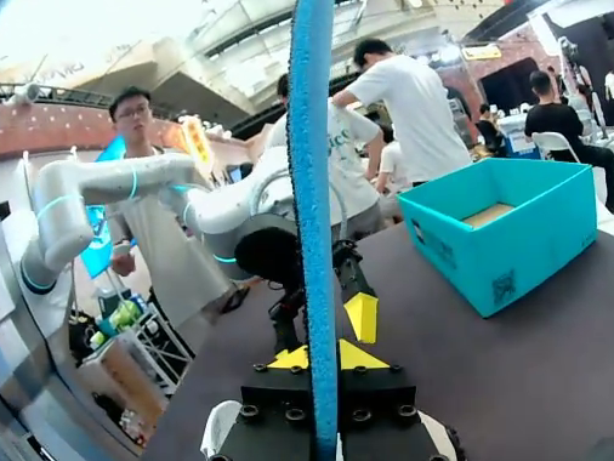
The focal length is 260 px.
What distance separates the spot at pixel [364, 30] from the camera? 4.92 m
I need to know: is the spot at pixel [240, 147] nearer the camera than the spot at pixel [462, 124] is? no
I'm wondering how far the spot at pixel [172, 331] is from the spot at pixel [505, 107]. 6.87 m
For the spot at pixel [505, 107] and the spot at pixel [220, 146], which is farther from the camera? the spot at pixel [220, 146]
Pick the nearer of the spot at pixel [172, 331] and the spot at pixel [490, 136]. the spot at pixel [172, 331]
